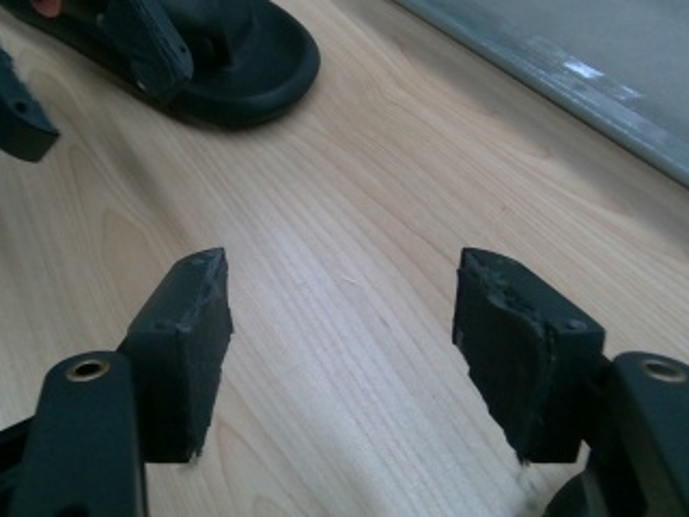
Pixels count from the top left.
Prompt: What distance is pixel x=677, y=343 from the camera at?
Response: About 21.0 centimeters from the camera.

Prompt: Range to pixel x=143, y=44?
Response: About 18.1 centimeters.

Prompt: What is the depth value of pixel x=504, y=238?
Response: It's 23.8 centimeters away.

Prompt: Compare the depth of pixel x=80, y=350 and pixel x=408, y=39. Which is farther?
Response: I'd go with pixel x=408, y=39.

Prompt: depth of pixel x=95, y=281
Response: Close to 21.0 centimeters.

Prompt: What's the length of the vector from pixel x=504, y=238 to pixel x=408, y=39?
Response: I'd say 17.4 centimeters.

